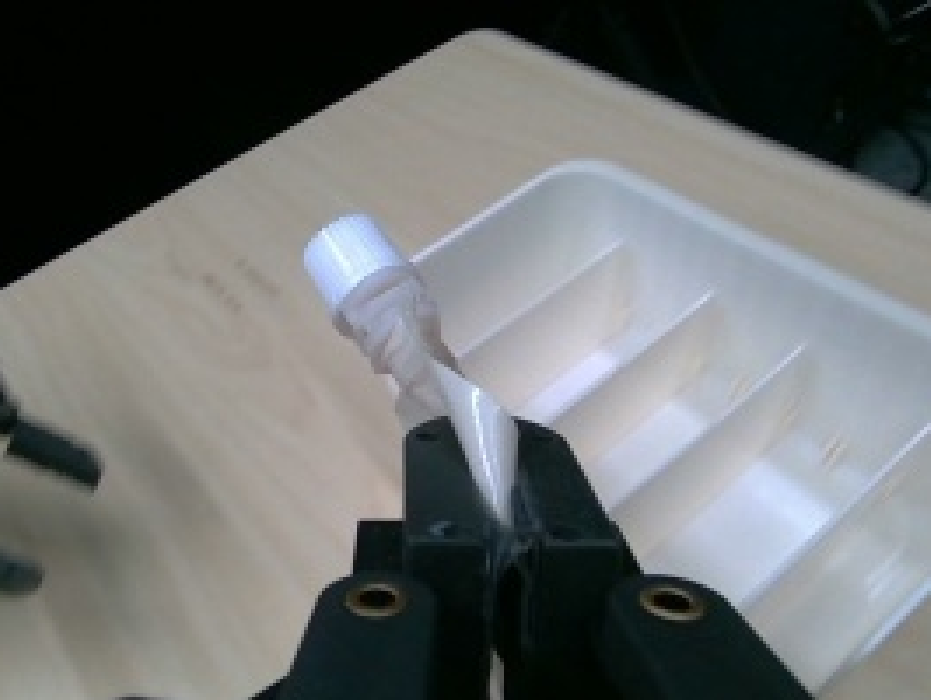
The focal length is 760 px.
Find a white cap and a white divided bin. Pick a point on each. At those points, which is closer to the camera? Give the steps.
White cap: at (355, 253), depth ~ 11.7 cm
White divided bin: at (813, 442), depth ~ 34.4 cm
Depths: 11.7 < 34.4
Answer: white cap
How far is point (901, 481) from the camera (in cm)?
30.8
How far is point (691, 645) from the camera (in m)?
0.063
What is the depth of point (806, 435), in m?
0.347
